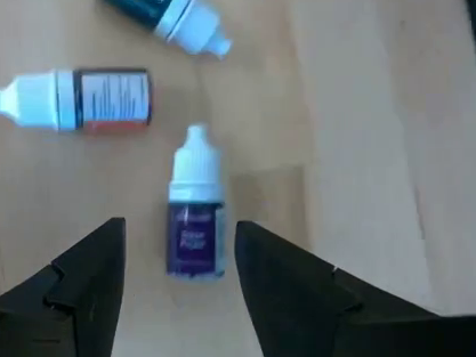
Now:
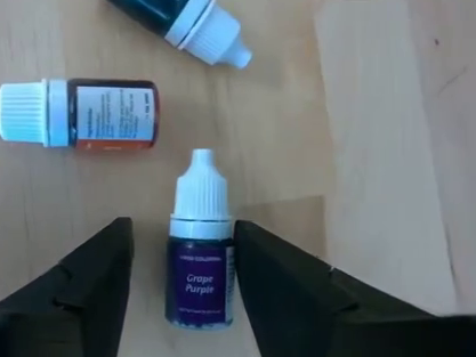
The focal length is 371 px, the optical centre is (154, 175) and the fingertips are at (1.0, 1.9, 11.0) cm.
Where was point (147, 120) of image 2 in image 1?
[143, 101]
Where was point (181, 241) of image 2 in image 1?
[178, 204]
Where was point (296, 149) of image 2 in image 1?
[275, 125]
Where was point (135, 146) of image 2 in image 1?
[133, 125]
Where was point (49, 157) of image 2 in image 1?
[60, 139]
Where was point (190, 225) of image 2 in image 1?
[186, 190]
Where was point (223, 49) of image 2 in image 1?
[204, 40]
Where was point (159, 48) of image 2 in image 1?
[149, 40]
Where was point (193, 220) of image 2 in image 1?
[189, 186]
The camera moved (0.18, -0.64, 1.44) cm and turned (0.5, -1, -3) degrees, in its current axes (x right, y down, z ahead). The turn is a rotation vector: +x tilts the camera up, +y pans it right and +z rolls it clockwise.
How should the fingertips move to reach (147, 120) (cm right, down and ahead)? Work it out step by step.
Same point in image 1: (143, 101)
Lens distortion: small
With the camera's turn undone = (143, 101) rotated by (-0.5, 1, 3) degrees = (153, 104)
Disparity in y = 104 − 120 = -16 px
Pixels from centre = 104 − 175 = -71 px
Depth = (focal length × move down − pixels from centre × move ahead) ÷ disparity = (371 × (-0.64) − (-71) × 1.44) ÷ (-16) = (-237.44 − (-102.24)) ÷ (-16) = -135.2 ÷ (-16) = 8.4 cm
Right of the camera = (x − centre x) × depth ÷ focal length = (147 − 154) × 8.4 ÷ 371 = -0.2 cm
Down from the camera = (y − centre y) × depth ÷ focal length = (120 − 175) × 8.4 ÷ 371 = -1.2 cm
Offset = (right, down, depth) − fingertips = (-0.2, -1.2, 8.4) − (1.0, 1.9, 11.0) = (-1.2, -3.1, -2.6) cm
Would closing now pinch that exact spot? no
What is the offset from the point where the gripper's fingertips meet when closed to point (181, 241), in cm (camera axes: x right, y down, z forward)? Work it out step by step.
Same point in image 1: (178, 204)
Lens distortion: small
With the camera's turn undone = (178, 204) rotated by (-0.5, 1, 3) degrees = (183, 209)
Disparity in y = 209 − 241 = -32 px
Pixels from centre = 209 − 175 = 34 px
Depth = (focal length × move down − pixels from centre × move ahead) ÷ disparity = (371 × (-0.64) − 34 × 1.44) ÷ (-32) = (-237.44 − 48.96) ÷ (-32) = -286.4 ÷ (-32) = 8.9 cm
Right of the camera = (x − centre x) × depth ÷ focal length = (181 − 154) × 8.9 ÷ 371 = 0.6 cm
Down from the camera = (y − centre y) × depth ÷ focal length = (241 − 175) × 8.9 ÷ 371 = 1.6 cm
Offset = (right, down, depth) − fingertips = (0.6, 1.6, 8.9) − (1.0, 1.9, 11.0) = (-0.4, -0.3, -2.1) cm
Would closing now pinch that exact spot? yes
